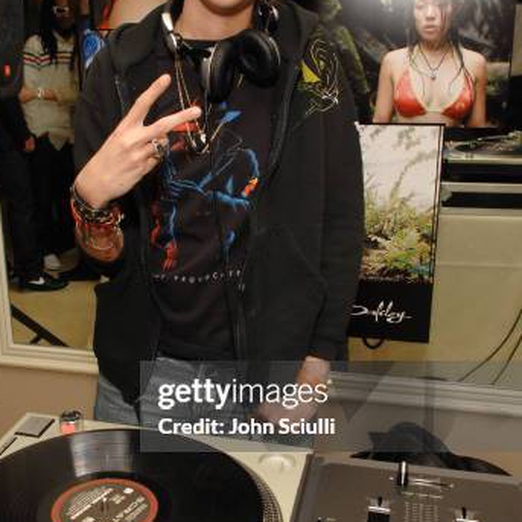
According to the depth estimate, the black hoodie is 1.4 metres from the camera.
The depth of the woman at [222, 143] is 1.4 metres.
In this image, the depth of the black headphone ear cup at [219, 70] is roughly 1.3 metres.
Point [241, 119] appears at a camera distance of 1.4 metres.
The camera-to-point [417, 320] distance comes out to 1.9 metres.
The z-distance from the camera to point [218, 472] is 1.1 metres.
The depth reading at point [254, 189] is 1.4 metres.
